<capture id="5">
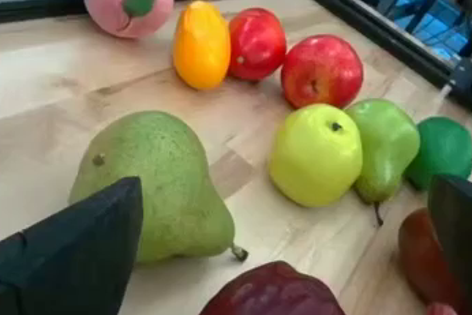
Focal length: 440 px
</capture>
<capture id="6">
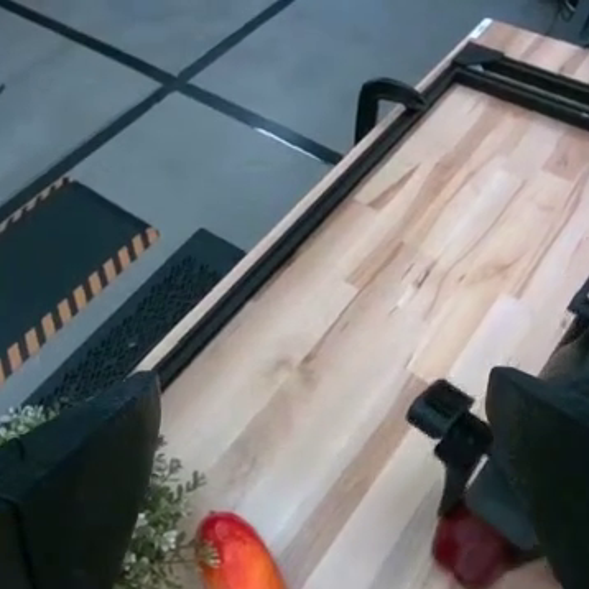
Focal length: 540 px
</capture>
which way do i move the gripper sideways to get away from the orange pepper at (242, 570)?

right

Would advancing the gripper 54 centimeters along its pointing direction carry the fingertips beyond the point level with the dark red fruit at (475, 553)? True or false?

True

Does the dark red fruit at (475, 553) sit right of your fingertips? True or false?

True

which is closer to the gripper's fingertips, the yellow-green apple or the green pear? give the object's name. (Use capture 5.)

yellow-green apple

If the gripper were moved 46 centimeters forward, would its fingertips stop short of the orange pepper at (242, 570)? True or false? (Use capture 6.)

False

